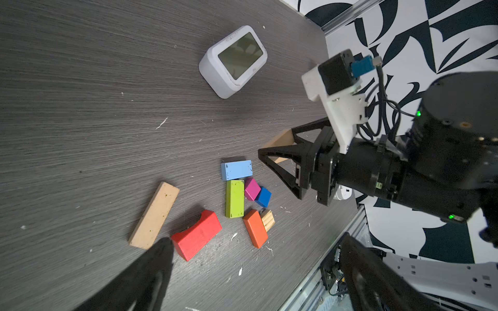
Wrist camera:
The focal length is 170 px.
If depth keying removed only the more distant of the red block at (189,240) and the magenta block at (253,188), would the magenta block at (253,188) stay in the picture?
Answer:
no
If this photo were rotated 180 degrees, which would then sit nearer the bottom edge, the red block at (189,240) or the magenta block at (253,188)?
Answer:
the magenta block
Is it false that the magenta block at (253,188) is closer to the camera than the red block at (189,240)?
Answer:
yes
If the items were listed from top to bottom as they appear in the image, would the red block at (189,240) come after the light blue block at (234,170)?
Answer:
yes
